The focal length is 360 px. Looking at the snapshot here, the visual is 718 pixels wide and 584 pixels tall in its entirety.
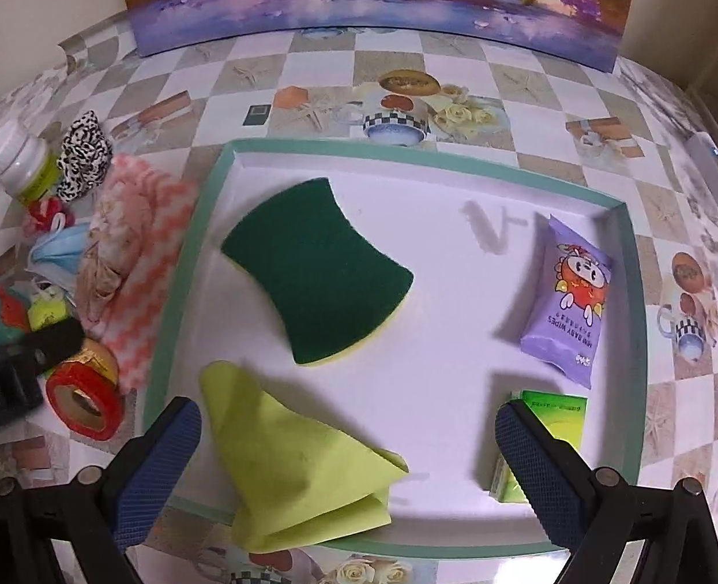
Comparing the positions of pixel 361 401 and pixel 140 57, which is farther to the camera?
pixel 140 57

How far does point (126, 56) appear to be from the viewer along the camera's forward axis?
0.32 metres

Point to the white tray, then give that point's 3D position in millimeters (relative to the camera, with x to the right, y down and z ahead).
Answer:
(633, 294), at (190, 1, 190)

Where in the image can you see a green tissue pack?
(552, 420)

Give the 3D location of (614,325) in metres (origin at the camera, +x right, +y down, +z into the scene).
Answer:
(0.179, 0.023, 0.200)

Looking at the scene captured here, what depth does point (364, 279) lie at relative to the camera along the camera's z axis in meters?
0.18

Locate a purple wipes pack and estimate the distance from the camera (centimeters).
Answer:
(570, 302), 18.9 centimeters

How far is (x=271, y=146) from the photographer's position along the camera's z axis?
0.725 feet

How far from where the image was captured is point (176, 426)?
0.08m

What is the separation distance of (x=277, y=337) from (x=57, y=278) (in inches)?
7.06

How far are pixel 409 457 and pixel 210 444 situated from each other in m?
0.12

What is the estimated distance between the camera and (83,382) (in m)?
0.16

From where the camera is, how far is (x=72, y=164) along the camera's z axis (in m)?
0.21

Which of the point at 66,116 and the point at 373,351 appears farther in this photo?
the point at 66,116

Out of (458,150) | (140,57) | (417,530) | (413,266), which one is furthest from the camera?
(140,57)

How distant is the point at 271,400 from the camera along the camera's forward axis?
164mm

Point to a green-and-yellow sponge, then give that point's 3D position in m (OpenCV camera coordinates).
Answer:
[319, 270], at (-0.021, -0.011, 0.184)

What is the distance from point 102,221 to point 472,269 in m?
0.25

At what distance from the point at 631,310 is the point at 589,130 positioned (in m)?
0.18

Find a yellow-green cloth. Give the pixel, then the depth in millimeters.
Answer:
(299, 458), 144 millimeters

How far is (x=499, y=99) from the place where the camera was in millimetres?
267

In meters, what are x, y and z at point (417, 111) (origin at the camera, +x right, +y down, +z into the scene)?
(0.049, -0.147, 0.260)
